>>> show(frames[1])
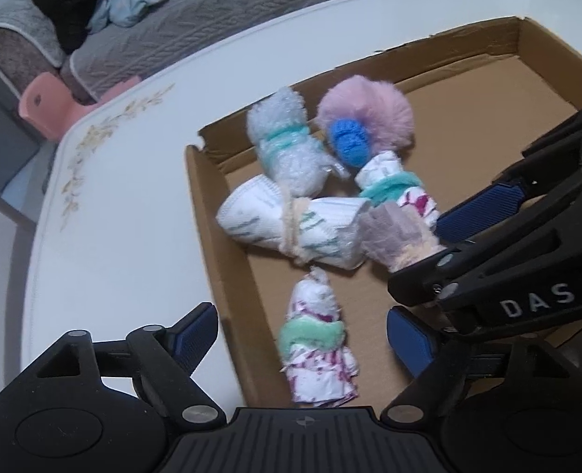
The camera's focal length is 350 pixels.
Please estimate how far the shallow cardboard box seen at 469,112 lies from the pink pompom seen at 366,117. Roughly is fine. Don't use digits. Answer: Ten centimetres
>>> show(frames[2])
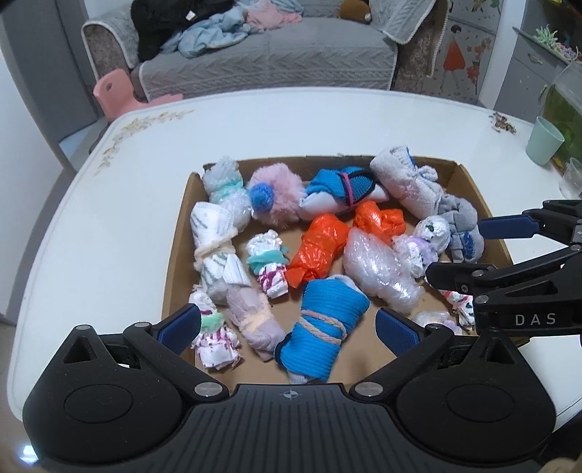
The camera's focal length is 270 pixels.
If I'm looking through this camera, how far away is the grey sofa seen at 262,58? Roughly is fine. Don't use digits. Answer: Seventy-five centimetres
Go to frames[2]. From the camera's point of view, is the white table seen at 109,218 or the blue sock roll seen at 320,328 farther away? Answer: The white table
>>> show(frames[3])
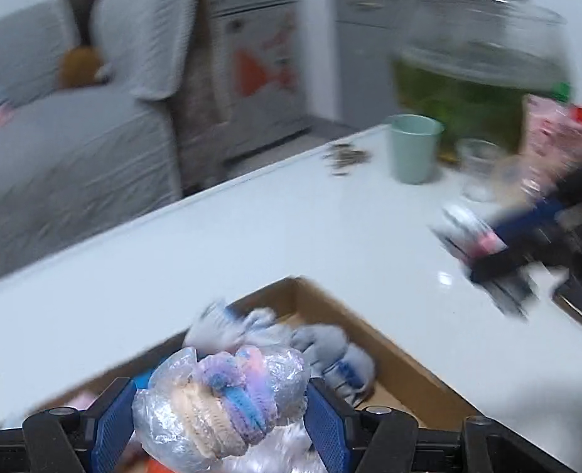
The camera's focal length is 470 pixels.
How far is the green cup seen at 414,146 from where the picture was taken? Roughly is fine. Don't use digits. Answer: Sixty-three centimetres
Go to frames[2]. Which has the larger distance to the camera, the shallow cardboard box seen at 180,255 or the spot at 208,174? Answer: The spot at 208,174
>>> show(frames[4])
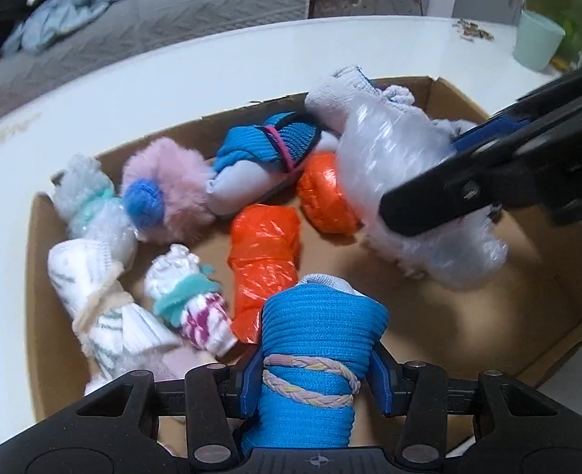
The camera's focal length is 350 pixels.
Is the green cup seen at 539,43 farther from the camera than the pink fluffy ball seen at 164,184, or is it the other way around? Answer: The green cup
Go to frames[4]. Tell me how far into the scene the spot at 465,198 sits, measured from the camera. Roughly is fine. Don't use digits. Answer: Ten centimetres
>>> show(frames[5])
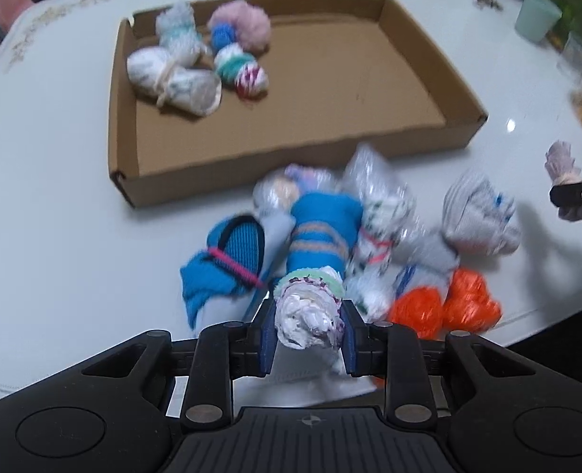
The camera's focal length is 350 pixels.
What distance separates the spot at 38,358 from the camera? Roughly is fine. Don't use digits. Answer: Twenty centimetres
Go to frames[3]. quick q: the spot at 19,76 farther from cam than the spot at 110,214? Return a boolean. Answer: True
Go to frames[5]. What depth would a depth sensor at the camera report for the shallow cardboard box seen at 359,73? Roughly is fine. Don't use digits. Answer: Thirty-four centimetres
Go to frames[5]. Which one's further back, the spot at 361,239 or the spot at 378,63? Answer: The spot at 378,63
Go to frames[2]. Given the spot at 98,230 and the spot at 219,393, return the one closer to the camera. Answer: The spot at 219,393
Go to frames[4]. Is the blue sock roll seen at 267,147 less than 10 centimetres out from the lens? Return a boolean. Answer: False
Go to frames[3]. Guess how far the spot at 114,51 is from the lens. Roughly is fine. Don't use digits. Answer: One hundred thirty-four centimetres
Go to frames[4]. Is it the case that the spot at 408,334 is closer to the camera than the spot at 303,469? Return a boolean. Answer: False
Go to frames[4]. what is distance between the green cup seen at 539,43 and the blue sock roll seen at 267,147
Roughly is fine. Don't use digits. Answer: Forty-seven centimetres
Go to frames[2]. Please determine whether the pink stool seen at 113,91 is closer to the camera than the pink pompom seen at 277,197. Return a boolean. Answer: False
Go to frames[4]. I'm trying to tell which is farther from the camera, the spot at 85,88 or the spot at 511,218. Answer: The spot at 85,88
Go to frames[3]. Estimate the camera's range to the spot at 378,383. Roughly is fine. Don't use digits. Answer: Thirty-seven centimetres
